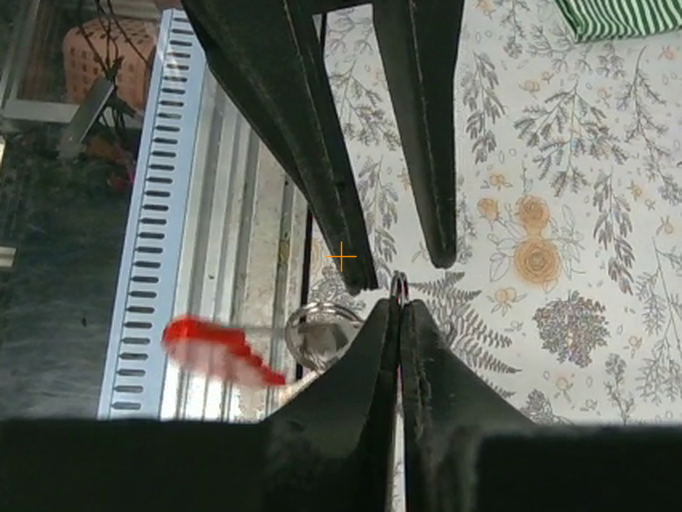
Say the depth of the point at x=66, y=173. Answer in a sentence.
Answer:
The point at x=66, y=173 has a depth from the camera of 0.483 metres.
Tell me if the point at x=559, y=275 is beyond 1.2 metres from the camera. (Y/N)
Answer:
N
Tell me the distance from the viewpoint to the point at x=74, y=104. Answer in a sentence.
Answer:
From where the picture was taken, the point at x=74, y=104 is about 0.498 metres away.
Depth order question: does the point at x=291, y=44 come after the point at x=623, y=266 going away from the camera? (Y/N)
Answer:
N
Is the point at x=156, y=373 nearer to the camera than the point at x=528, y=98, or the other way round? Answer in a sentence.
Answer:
In the comparison between the point at x=528, y=98 and the point at x=156, y=373, the closer to the camera is the point at x=156, y=373.
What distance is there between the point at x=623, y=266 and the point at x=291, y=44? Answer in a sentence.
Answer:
A straight line from the point at x=623, y=266 to the point at x=291, y=44 would be 0.458 metres long.
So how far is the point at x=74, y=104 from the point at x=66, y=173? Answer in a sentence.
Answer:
The point at x=74, y=104 and the point at x=66, y=173 sit about 0.057 metres from each other.
